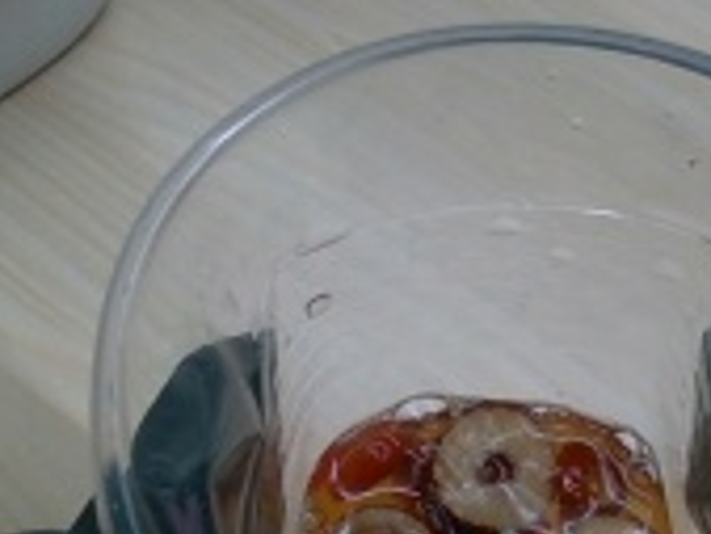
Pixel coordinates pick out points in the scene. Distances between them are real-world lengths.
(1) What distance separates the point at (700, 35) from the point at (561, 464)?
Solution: I get 326 mm.
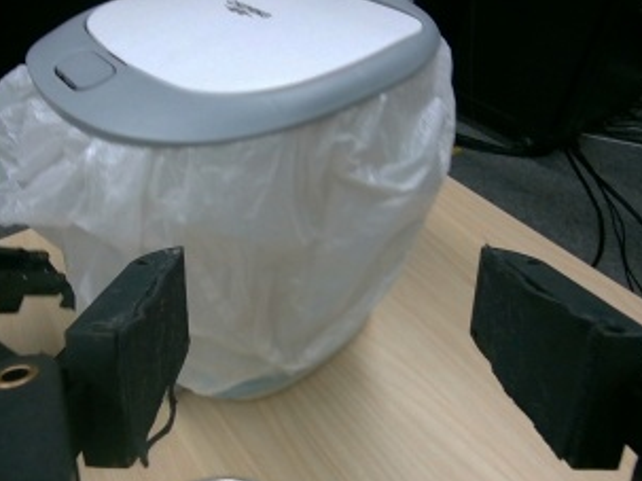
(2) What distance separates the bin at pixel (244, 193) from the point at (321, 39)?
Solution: I get 95 mm.
